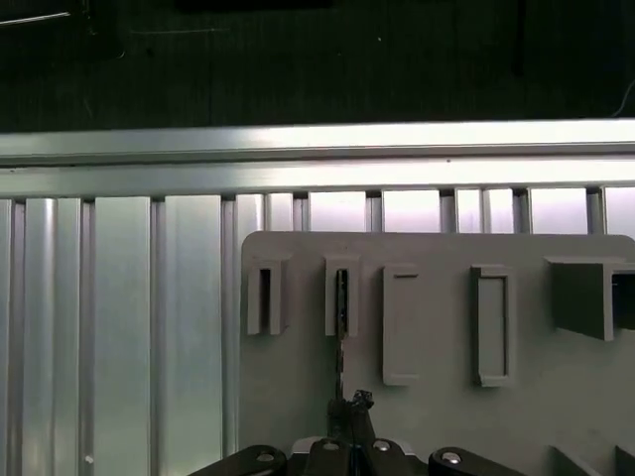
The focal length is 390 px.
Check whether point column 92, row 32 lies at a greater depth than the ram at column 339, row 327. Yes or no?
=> Yes.
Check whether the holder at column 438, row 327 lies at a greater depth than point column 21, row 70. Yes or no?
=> No.
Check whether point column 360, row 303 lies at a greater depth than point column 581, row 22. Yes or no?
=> No.
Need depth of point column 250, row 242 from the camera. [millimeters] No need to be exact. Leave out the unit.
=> 207
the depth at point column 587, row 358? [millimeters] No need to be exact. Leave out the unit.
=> 202
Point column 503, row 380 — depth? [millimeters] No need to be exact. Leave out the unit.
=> 190
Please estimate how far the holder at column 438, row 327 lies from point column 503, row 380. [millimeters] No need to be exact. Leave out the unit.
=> 39
